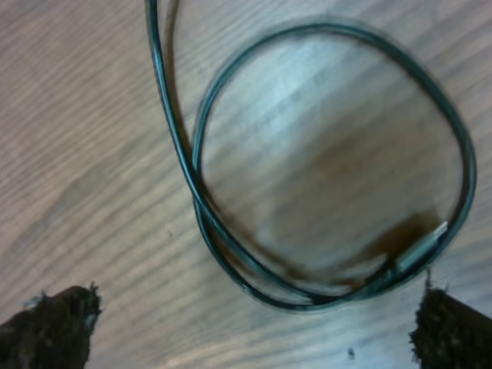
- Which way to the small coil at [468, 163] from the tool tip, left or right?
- Right.
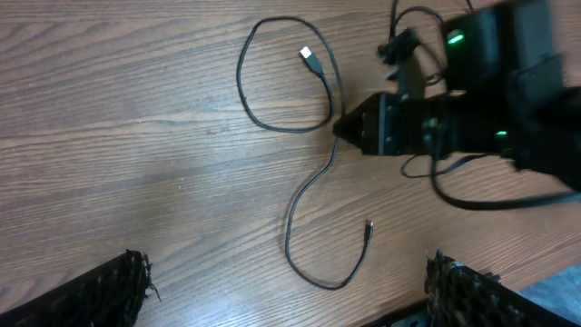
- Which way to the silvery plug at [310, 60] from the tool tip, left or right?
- Right.
